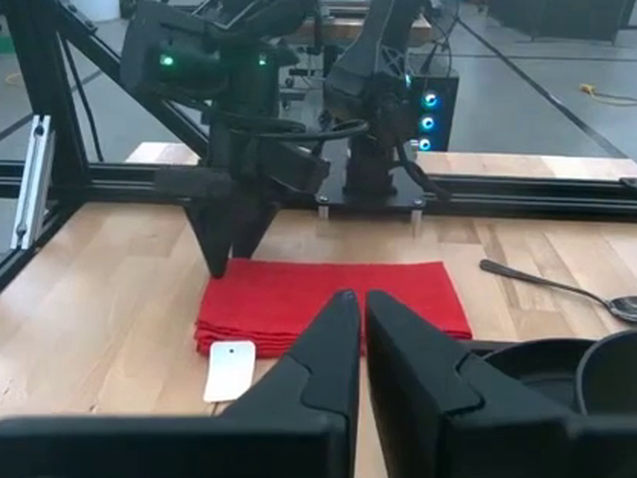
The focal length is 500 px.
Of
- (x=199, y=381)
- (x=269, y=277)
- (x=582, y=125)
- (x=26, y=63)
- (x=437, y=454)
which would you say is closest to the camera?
(x=437, y=454)

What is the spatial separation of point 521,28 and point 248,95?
18.386 ft

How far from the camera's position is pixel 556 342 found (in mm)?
356

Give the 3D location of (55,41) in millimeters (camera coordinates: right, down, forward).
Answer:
(-274, -205, 511)

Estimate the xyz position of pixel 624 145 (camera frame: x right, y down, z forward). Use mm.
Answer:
(1867, -569, 2983)

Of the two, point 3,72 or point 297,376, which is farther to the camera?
point 3,72

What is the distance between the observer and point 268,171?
45.0cm

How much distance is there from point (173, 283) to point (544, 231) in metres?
0.408

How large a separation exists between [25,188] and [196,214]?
23.5cm

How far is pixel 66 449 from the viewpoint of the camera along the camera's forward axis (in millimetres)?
34

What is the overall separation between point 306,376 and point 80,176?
60.5cm

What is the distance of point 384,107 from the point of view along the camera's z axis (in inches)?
20.26

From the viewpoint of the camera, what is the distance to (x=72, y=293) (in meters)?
0.458

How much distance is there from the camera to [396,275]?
47.1 centimetres

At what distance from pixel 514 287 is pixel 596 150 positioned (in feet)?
9.385

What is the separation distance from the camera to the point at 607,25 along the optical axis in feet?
15.422

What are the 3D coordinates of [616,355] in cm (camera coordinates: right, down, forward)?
(18.0, 7.0, 29.5)

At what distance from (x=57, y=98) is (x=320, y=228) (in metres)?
0.322

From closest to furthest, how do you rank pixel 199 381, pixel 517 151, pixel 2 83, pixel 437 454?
pixel 437 454, pixel 199 381, pixel 517 151, pixel 2 83

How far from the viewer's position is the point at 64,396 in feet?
1.178

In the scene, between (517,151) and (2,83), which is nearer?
(517,151)

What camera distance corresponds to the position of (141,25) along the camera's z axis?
0.384 metres

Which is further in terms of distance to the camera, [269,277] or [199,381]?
[269,277]
